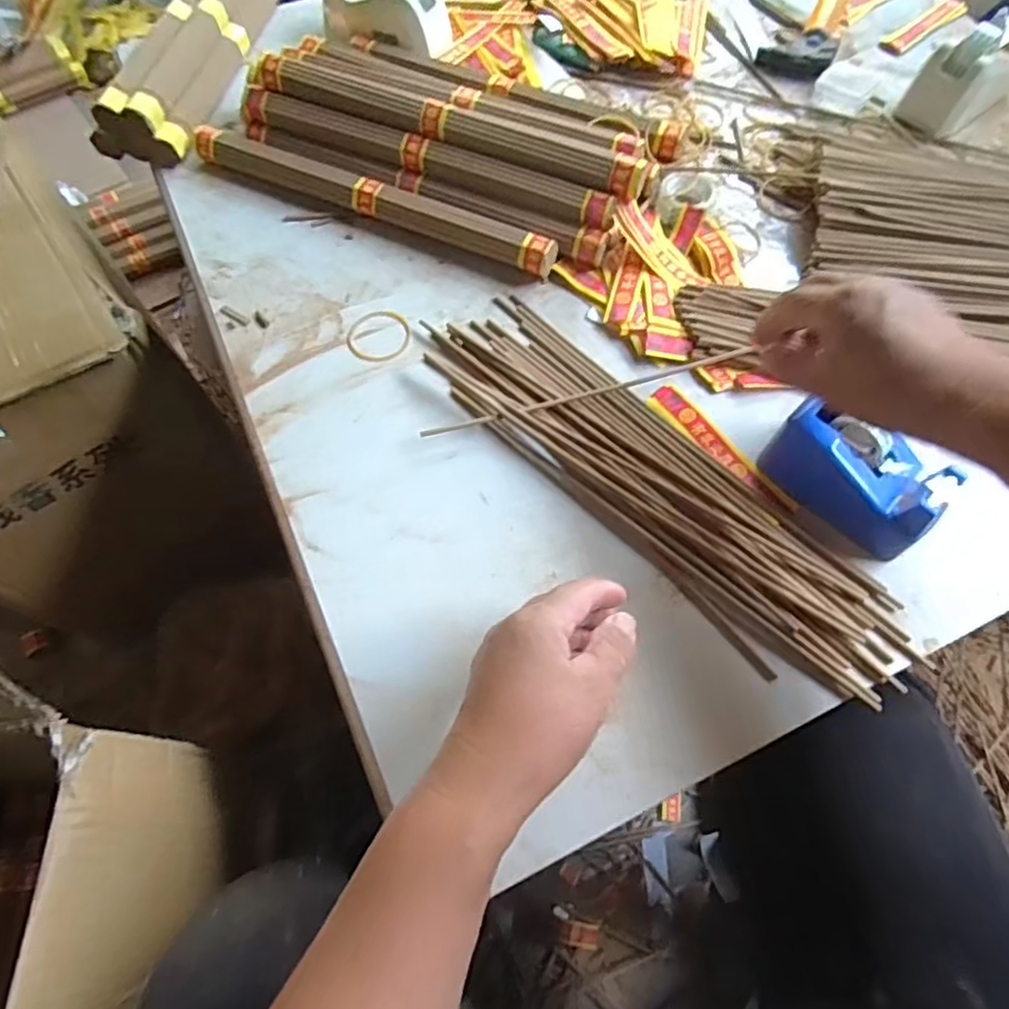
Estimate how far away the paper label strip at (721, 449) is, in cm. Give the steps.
Edges: (654, 391), (795, 511)
Physical size ≈ 12.2 cm
Size in the image = √((795 − 654)² + (511 − 391)²) = 185 px
Focal length ≈ 650 px
Depth = focal length × physical size ÷ size in the image = 650 × 12.2 ÷ 185 = 42.9 cm
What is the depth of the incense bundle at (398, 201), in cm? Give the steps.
Edges: (194, 139), (554, 263)
Physical size ≈ 29.9 cm
Size in the image = √((554 − 194)² + (263 − 139)²) = 381 px
Depth = focal length × physical size ÷ size in the image = 650 × 29.9 ÷ 381 = 51.0 cm
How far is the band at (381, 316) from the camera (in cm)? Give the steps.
Edges: (345, 337), (412, 337)
Physical size ≈ 4.9 cm
Size in the image = 412 − 345 = 67 px
Depth = focal length × physical size ÷ size in the image = 650 × 4.9 ÷ 67 = 47.5 cm
